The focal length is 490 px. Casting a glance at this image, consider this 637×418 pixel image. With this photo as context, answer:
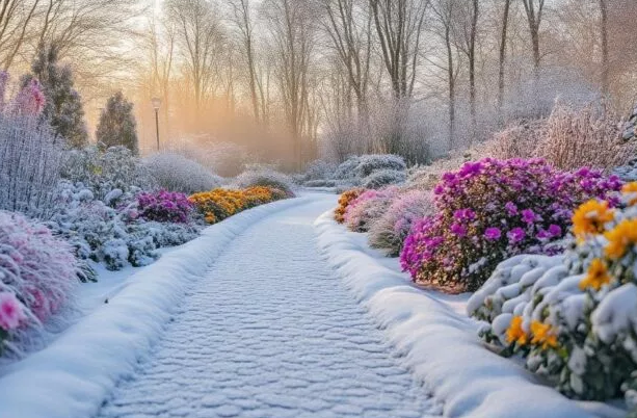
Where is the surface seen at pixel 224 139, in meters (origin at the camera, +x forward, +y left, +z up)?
(28.74, 5.55, 4.07)

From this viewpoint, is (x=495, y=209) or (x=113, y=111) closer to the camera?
(x=495, y=209)

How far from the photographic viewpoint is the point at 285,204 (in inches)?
468

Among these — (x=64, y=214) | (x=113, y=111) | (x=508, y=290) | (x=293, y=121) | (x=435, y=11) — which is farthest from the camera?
(x=293, y=121)

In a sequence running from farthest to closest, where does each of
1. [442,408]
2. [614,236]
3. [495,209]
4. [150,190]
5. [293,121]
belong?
[293,121] → [150,190] → [495,209] → [442,408] → [614,236]

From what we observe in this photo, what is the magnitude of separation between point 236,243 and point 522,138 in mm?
4323

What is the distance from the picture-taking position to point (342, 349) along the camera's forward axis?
281 centimetres

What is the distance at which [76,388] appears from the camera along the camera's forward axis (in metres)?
2.04

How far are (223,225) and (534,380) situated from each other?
18.7 ft

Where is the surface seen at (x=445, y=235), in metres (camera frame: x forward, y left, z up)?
(4.02, -1.00, -0.21)

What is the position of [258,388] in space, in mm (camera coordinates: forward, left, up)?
(2271, 281, -828)

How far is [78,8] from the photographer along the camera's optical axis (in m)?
17.0

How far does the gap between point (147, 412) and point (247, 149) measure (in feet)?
85.8

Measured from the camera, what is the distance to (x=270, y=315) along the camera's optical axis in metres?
3.43

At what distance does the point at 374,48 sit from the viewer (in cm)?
2511

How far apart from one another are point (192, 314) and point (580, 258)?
240cm

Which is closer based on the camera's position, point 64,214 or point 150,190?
point 64,214

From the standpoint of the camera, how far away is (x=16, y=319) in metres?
2.07

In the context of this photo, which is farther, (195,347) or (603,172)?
(603,172)

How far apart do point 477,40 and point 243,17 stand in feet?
41.5

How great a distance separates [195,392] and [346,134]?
60.5ft

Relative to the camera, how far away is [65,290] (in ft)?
10.0

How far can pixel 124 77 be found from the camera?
1949 centimetres
